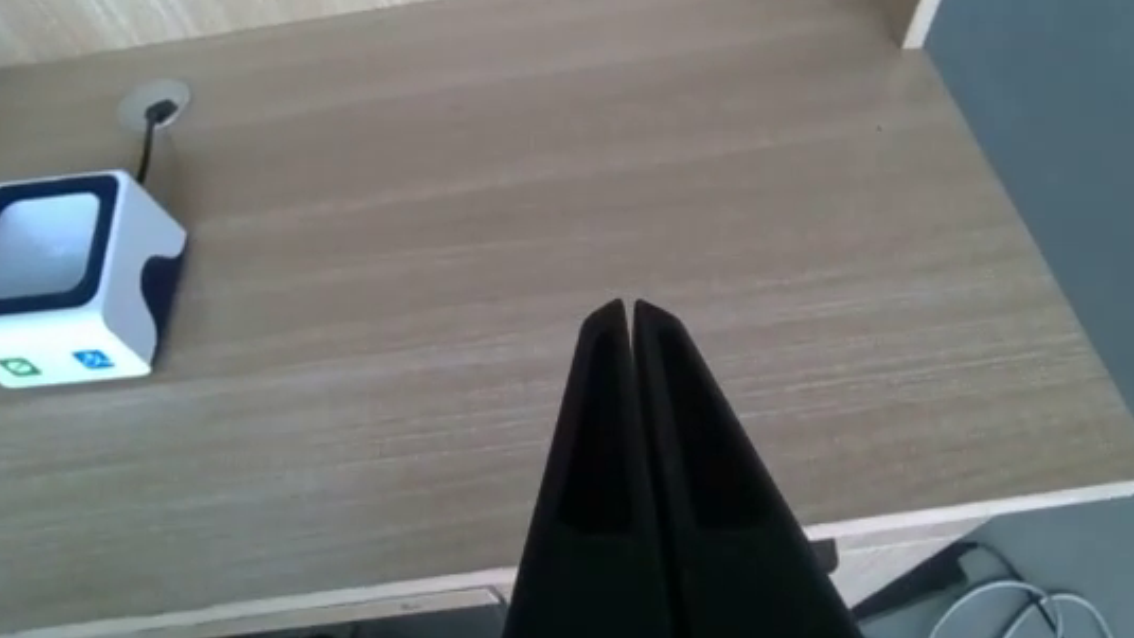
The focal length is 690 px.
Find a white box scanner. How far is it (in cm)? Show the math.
Pixel: (73, 259)
Edge pixels: (36, 384), (99, 173)
Apparent span = sqrt((99 - 36)^2 + (384 - 173)^2) = 220 px
True span ≈ 12.4 cm
Distance = focal length * true span / apparent span = 690 * 12.4 / 220 = 38.9 cm
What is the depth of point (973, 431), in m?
0.344
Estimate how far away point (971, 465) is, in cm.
33.6
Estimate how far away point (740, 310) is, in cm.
38.4
